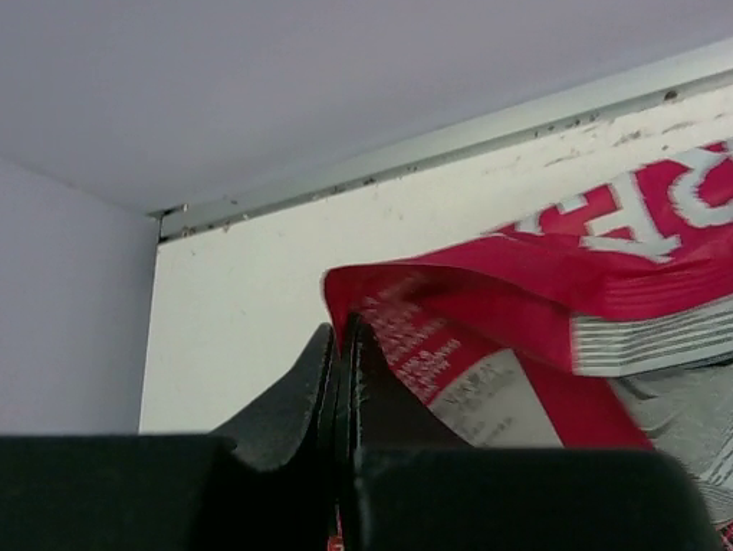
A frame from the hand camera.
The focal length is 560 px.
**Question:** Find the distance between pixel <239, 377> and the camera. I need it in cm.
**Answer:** 44.6cm

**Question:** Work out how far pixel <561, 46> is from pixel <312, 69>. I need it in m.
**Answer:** 0.151m

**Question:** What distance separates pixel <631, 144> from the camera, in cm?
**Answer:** 32.6cm

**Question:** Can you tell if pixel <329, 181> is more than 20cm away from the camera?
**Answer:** yes

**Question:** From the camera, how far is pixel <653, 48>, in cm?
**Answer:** 32.4cm

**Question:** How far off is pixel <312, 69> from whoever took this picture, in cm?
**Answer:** 35.0cm

